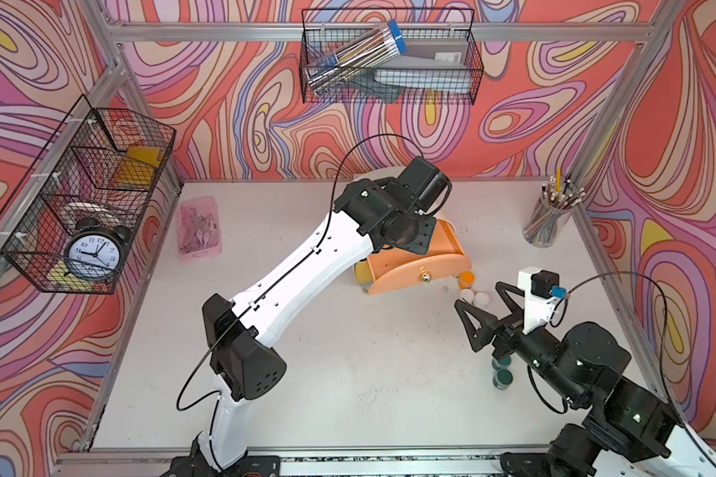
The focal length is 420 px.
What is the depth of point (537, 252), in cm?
107.4
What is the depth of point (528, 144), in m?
1.180
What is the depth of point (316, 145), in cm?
117.4
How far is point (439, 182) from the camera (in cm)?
58.2
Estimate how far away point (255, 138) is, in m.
1.152
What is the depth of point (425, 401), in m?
0.846
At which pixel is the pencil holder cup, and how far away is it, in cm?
(558, 196), 96.9 cm
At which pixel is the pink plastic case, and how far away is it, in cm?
(198, 230), 109.1 cm
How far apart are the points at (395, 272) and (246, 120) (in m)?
0.621
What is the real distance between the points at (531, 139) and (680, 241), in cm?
44.5
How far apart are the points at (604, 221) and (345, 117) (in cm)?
75.7
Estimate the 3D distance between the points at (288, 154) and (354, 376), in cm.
63.9
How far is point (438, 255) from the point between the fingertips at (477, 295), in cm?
10.1
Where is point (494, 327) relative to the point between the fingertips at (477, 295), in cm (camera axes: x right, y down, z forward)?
-0.5, 2.8, -10.2
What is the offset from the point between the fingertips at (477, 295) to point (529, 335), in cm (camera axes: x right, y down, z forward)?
5.0, 4.2, -9.1
